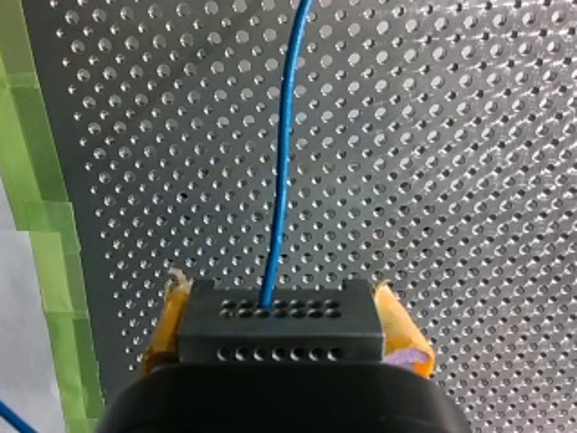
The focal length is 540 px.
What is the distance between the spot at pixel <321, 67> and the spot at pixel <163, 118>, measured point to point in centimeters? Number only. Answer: 12.6
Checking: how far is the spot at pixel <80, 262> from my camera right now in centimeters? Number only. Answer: 46.6
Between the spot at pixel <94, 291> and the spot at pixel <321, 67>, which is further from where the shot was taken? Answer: spot at pixel <94, 291>
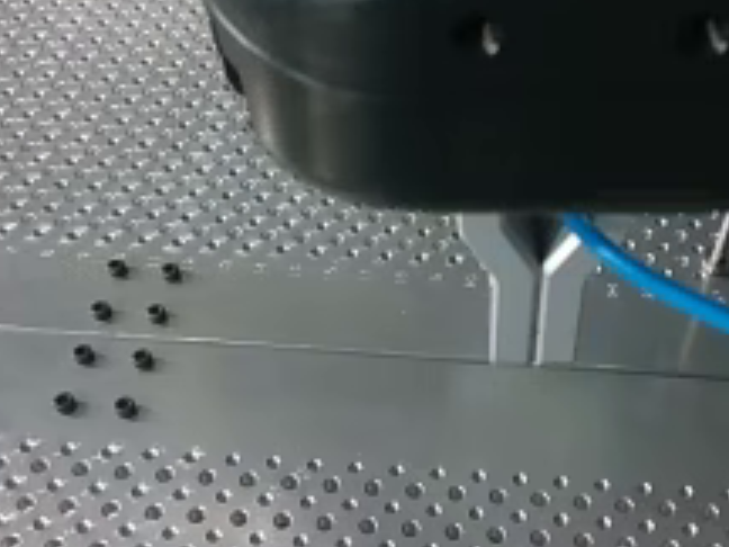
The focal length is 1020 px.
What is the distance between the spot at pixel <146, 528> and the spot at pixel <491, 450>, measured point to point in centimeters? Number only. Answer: 16.5
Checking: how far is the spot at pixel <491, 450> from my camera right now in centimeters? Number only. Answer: 49.9
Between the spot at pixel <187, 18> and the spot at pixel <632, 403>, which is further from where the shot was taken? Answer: spot at pixel <187, 18>
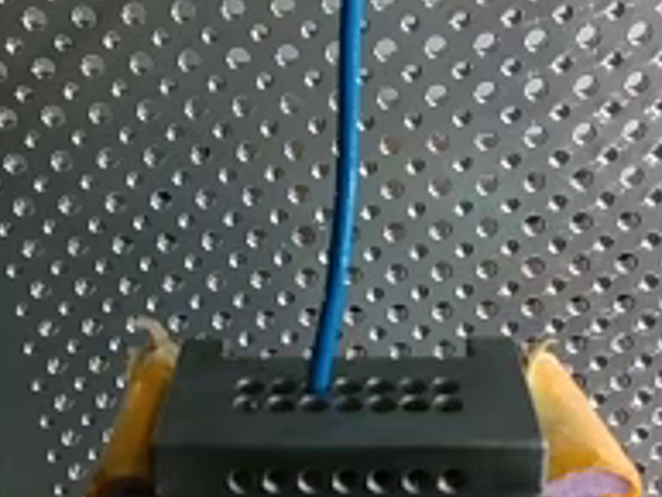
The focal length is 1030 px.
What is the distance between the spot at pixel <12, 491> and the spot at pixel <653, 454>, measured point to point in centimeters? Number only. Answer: 31.3
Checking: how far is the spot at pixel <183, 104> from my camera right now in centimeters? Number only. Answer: 42.7
